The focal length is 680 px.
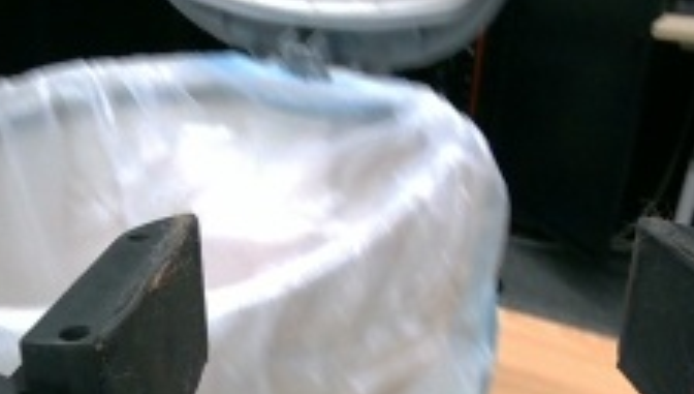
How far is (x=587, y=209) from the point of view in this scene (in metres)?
1.739

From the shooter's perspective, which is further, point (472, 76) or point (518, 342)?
point (472, 76)

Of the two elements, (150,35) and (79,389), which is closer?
(79,389)

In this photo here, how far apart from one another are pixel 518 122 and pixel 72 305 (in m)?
1.777

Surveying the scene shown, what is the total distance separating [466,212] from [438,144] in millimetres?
36

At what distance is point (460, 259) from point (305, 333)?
6.9 centimetres

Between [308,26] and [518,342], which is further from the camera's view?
[518,342]

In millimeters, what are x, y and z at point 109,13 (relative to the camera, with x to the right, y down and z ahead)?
(-441, -339, 1284)

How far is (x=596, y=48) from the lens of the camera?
1.560m

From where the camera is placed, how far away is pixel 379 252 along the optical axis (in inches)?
6.27

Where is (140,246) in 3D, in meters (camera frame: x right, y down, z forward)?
(-0.026, 0.006, 0.086)

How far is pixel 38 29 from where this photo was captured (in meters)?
1.163

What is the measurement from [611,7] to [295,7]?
1.394m

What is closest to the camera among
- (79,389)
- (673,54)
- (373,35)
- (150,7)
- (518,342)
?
(79,389)

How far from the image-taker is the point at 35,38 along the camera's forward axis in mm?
1162

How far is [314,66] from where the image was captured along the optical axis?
0.959 feet

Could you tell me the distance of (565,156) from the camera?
5.655 feet

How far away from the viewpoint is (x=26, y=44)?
3.770 ft

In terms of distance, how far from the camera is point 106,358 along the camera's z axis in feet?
0.213

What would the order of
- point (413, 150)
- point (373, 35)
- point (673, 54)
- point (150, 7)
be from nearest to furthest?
1. point (413, 150)
2. point (373, 35)
3. point (150, 7)
4. point (673, 54)

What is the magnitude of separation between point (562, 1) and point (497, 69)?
0.803 ft

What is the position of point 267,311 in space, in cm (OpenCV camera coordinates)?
(-1.5, 2.3, 13.2)

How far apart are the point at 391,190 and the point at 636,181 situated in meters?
1.808
